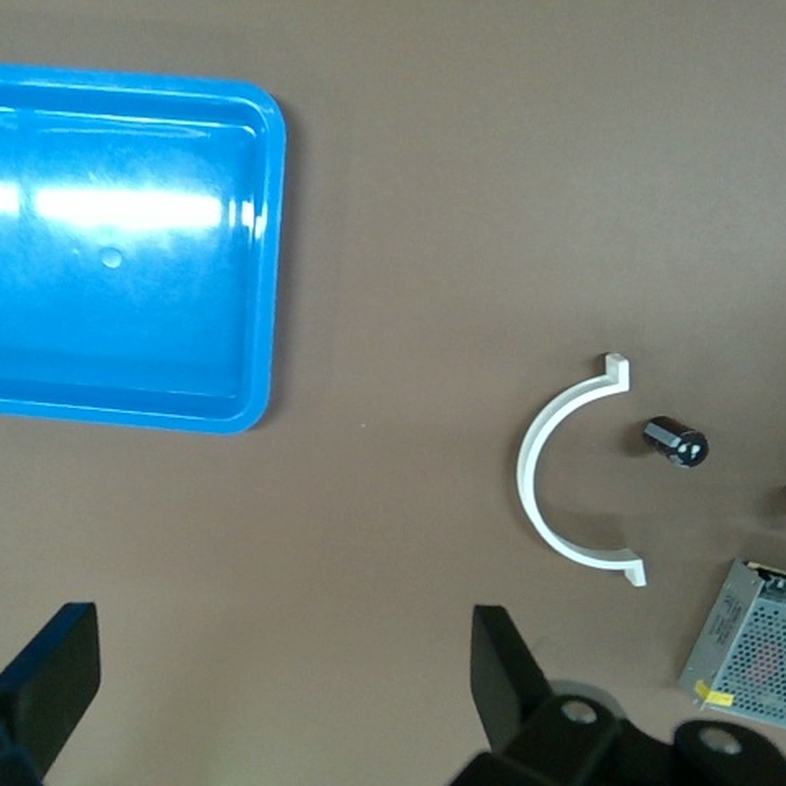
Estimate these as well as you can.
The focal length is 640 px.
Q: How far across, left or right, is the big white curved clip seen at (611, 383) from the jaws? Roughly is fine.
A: 24 cm right
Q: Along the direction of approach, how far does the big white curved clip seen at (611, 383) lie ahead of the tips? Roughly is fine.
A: About 34 cm
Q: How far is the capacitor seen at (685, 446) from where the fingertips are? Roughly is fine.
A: About 42 cm
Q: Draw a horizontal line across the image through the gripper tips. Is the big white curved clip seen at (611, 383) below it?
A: No
